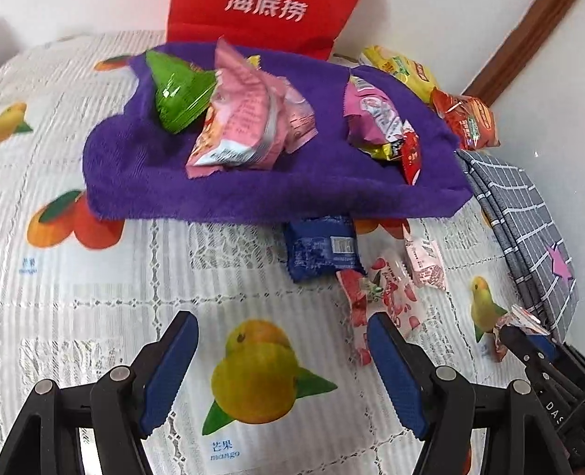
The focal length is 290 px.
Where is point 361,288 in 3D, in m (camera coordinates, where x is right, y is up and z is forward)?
(0.046, -0.034, 0.184)

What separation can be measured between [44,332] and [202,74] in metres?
0.215

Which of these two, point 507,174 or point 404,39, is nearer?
point 507,174

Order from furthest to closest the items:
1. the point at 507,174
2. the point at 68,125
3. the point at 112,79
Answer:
the point at 507,174, the point at 112,79, the point at 68,125

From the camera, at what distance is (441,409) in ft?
0.195

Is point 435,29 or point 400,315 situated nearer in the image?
point 400,315

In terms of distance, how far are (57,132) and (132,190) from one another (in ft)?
0.466

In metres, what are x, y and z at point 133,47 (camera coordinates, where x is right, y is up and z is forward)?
(-0.216, 0.265, 0.285)

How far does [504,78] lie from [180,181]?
0.771 meters

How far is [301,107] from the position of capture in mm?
253

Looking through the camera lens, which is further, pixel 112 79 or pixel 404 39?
pixel 404 39

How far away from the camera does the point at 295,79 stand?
12.15 inches

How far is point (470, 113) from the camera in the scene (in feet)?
1.296

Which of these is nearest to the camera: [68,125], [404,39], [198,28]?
[68,125]

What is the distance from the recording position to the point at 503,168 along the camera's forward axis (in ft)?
1.314

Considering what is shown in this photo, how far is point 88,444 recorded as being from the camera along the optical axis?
0.097 metres

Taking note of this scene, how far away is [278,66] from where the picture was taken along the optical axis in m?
0.298

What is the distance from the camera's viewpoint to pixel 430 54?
47.3 centimetres

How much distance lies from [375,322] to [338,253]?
0.100 m

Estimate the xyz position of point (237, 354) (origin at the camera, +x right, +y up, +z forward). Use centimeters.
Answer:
(-3.3, -7.0, 15.9)

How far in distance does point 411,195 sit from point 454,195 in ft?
0.218

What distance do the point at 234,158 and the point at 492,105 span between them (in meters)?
0.743

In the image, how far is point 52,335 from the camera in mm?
120
